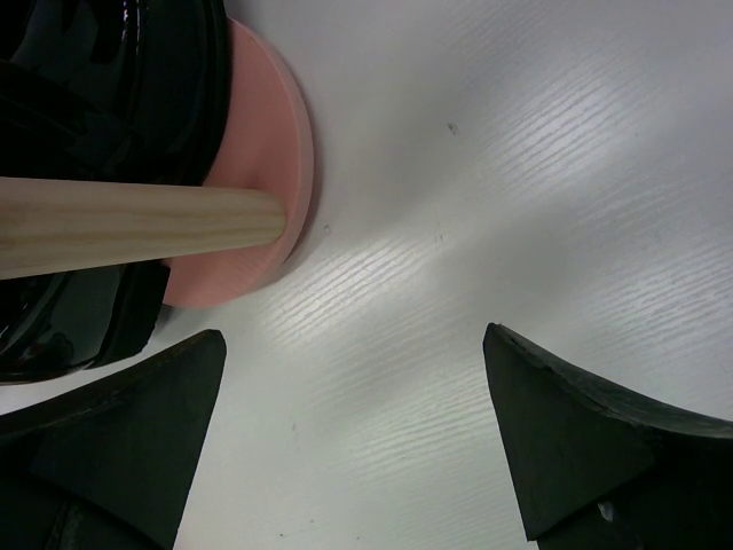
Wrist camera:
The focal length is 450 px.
The bottom board near [269, 172] and the wooden post near [138, 224] differ in depth, and the closer of them is the wooden post.
The range from the camera to point [591, 519] is 76 millimeters.
When point [585, 401] and point [605, 174] are compared by distance to the camera, the closer is point [585, 401].
Point [158, 68] is at a depth of 214 millimeters.
